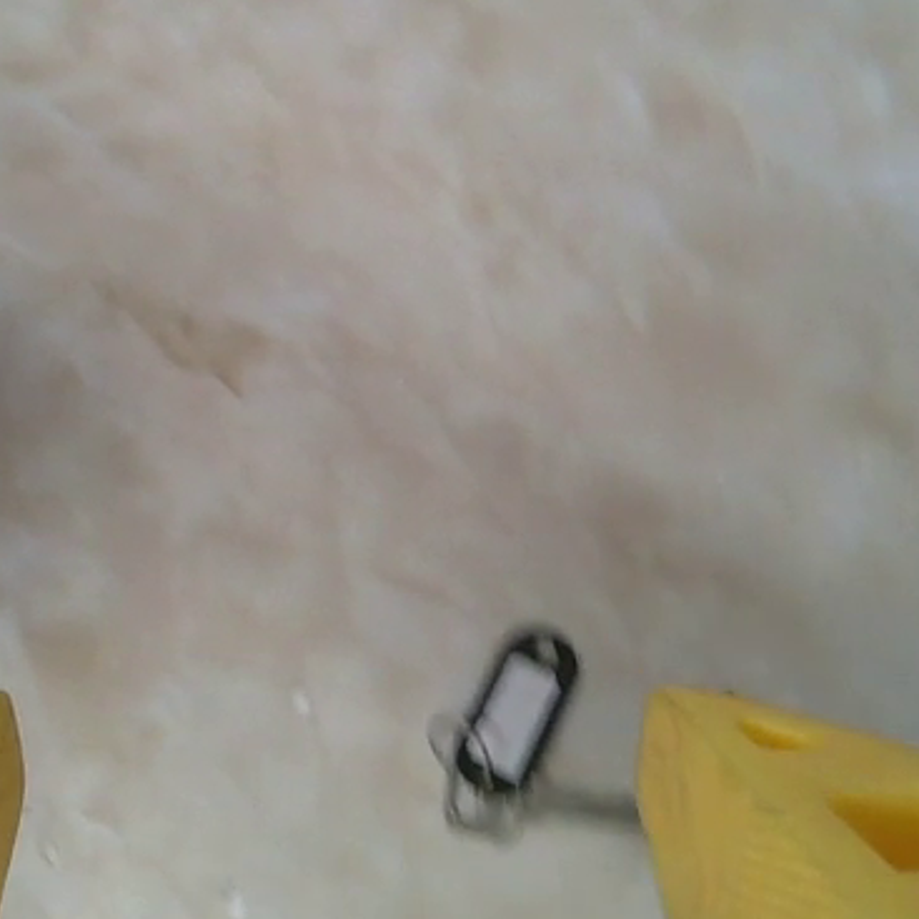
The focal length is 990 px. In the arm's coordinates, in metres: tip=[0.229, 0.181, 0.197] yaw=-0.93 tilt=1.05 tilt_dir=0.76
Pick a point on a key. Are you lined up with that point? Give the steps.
Key: pixel (517, 714)
Where the gripper would land if lowered vertically: (479, 905)
Error right in the image ≈ 0.015 m
Error up in the image ≈ 0.046 m
Image right, in the arm's axes = (cos(yaw), sin(yaw)) = (cos(-0.93), sin(-0.93)) = (0.598, -0.802)
Image up, in the arm's axes = (-sin(yaw), cos(yaw)) = (0.802, 0.598)
Move = error right · image right + error up · image up = 0.015 · (0.598, -0.802) + 0.046 · (0.802, 0.598) = (0.046, 0.015) m
Target = tip + move = (0.229, 0.181) + (0.046, 0.015) = (0.275, 0.196) m
Length of the move = √(0.046² + 0.015²) = 0.048 m
Lined up (within 0.02 m)? 0.048 ≥ 0.02, so no
